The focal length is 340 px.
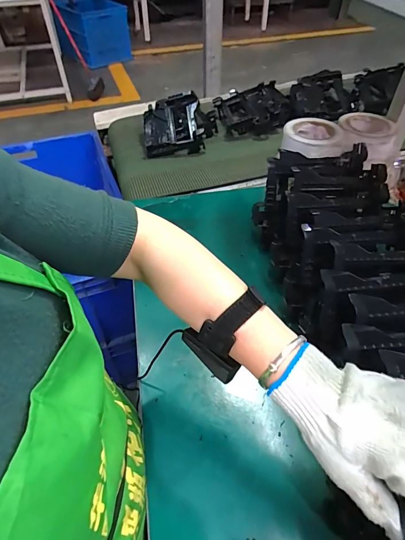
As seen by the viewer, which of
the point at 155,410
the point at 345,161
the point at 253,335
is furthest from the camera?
the point at 345,161

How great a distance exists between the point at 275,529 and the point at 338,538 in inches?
2.64

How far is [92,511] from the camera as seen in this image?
0.772 ft

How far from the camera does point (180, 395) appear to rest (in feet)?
1.593

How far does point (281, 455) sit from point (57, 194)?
397mm

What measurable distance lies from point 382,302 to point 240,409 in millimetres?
231

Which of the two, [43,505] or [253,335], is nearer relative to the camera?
[43,505]

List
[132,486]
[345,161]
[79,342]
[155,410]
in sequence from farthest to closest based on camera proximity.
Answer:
[345,161], [155,410], [132,486], [79,342]

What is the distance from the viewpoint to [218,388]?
48.9 centimetres

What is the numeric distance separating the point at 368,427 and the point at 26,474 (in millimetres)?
234

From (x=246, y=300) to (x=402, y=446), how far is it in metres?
0.164

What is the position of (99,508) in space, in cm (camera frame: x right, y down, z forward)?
(-7.4, 17.1, 24.5)

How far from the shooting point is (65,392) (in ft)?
0.771

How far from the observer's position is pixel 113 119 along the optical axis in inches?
44.74

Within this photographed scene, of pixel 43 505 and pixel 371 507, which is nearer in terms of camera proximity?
pixel 43 505

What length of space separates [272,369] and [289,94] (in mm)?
991

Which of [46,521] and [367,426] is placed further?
[367,426]

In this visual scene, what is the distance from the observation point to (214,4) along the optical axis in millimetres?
970

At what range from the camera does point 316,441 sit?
11.13 inches

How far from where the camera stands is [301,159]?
0.637 m

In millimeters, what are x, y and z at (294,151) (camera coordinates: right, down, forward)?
(173, -224, 647)

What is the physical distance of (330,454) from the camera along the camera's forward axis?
27.5cm

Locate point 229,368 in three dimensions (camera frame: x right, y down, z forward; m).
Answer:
(0.028, 0.102, 0.356)
